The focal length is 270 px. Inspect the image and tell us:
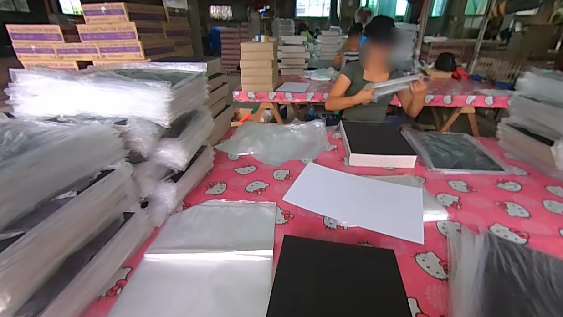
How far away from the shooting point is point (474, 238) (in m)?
0.697

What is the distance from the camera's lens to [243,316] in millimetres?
529

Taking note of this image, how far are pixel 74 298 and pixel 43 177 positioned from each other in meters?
0.215

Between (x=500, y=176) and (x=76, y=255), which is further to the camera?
(x=500, y=176)

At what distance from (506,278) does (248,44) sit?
89.83 inches

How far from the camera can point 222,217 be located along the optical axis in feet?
2.622

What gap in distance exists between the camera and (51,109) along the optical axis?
0.676 meters

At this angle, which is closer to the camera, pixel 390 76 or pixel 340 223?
pixel 340 223

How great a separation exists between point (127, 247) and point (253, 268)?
0.284m

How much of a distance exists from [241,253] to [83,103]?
1.819 ft

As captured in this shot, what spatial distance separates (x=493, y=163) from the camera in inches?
41.94

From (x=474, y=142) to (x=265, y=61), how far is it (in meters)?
1.637

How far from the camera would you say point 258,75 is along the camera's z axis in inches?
92.22

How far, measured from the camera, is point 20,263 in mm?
363

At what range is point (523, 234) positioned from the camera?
29.16 inches

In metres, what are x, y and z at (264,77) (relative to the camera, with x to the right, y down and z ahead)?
(-0.144, -0.699, 2.302)

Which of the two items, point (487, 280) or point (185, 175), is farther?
point (185, 175)

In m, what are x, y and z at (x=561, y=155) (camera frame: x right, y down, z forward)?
(0.978, -0.009, 0.932)

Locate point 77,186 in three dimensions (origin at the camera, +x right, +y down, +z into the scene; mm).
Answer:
(-373, 52, 487)

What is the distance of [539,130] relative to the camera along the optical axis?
3.390 feet

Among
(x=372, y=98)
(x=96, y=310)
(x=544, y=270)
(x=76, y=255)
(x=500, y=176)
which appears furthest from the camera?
(x=372, y=98)

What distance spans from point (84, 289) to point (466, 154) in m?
1.358

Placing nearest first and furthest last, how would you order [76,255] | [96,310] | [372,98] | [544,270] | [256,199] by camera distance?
[76,255]
[96,310]
[544,270]
[256,199]
[372,98]
